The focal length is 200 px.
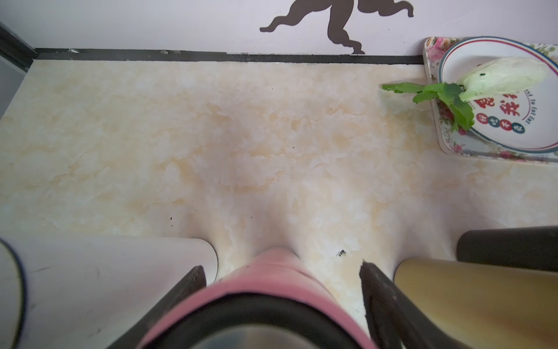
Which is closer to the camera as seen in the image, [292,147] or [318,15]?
[292,147]

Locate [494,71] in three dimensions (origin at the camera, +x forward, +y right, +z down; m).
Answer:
(0.266, 0.293, -0.123)

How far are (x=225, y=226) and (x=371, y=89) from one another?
0.305 meters

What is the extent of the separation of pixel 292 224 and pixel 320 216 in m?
0.040

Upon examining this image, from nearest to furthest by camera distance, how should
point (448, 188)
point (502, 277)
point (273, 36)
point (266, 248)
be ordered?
point (502, 277)
point (266, 248)
point (448, 188)
point (273, 36)

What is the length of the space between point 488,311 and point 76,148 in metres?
0.487

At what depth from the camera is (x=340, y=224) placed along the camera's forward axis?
0.258 metres

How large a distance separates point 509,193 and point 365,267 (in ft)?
1.085

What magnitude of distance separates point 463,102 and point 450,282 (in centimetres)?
23.1

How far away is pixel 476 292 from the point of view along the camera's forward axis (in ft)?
0.457

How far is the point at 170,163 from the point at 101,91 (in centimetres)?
18.1

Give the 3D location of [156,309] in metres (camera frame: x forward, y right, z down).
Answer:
(0.066, -0.042, 0.045)

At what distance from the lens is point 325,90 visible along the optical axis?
0.325 m

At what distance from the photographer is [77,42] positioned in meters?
0.359

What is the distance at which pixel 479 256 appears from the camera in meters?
0.218

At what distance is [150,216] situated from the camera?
0.261m

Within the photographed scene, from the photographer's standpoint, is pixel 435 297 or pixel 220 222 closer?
pixel 435 297

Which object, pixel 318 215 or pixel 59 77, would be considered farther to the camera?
pixel 59 77

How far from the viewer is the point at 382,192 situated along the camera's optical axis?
27.2 cm

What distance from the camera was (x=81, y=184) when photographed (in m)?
0.274

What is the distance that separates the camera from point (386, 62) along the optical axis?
1.182 feet

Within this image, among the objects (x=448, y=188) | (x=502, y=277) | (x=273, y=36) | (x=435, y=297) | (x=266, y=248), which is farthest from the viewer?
(x=273, y=36)

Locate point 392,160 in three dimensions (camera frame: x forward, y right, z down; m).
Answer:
(0.286, 0.164, -0.009)
